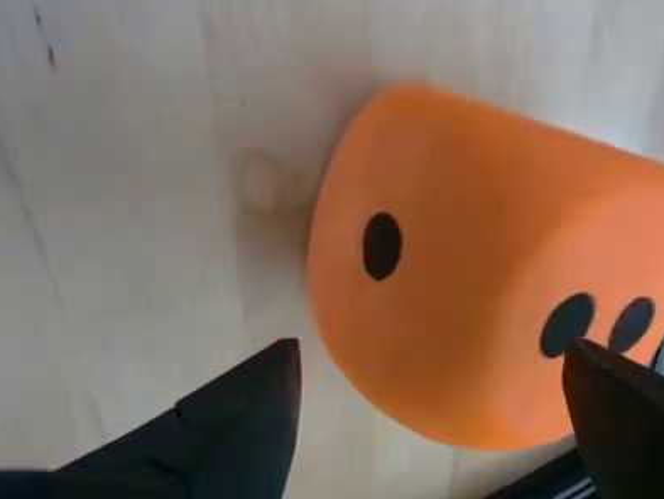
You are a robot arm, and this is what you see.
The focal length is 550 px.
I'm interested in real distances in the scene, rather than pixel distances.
**Straight-line distance, point x=105, y=39 to point x=70, y=345? No need to be exact.**
It comes to 0.09 m.

**Order point x=625, y=139 and point x=112, y=427 by distance to the camera: which is closest?**
The nearer one is point x=112, y=427.

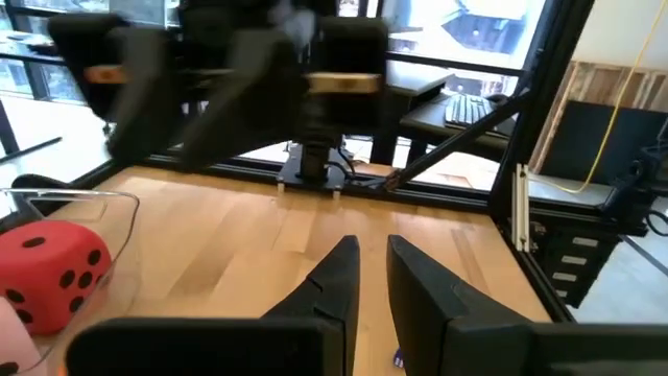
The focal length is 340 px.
**Straight-line distance, point x=479, y=17 to point x=508, y=51? No need to be exact.**
It comes to 0.32 m.

**Order point x=448, y=177 and point x=618, y=22 by distance to the camera: which is closest?**
The nearer one is point x=448, y=177.

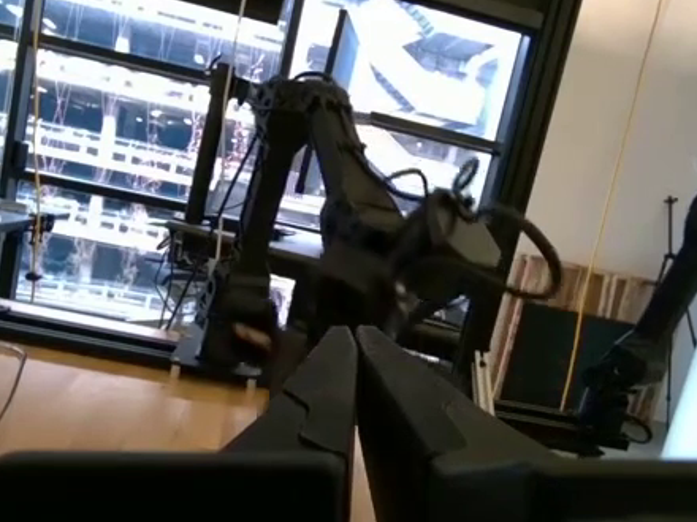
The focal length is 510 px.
**Straight-line distance, point x=27, y=431 to point x=347, y=386? No need to be exact.**
It comes to 0.55 m.

**Order point x=347, y=386 and point x=612, y=15 by distance to the camera: which is closest?**
The nearer one is point x=347, y=386.

